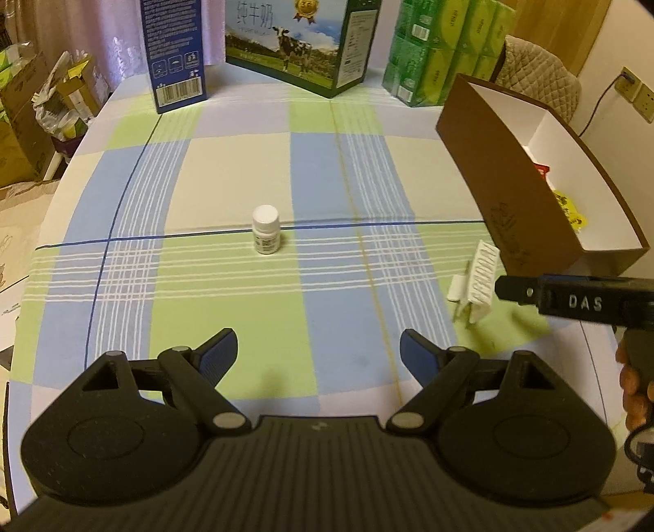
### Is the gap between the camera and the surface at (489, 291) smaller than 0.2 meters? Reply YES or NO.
NO

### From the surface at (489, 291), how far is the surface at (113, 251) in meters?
0.398 meters

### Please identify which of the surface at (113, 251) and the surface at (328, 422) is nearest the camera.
the surface at (328, 422)

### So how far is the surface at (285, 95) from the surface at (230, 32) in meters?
0.210 meters

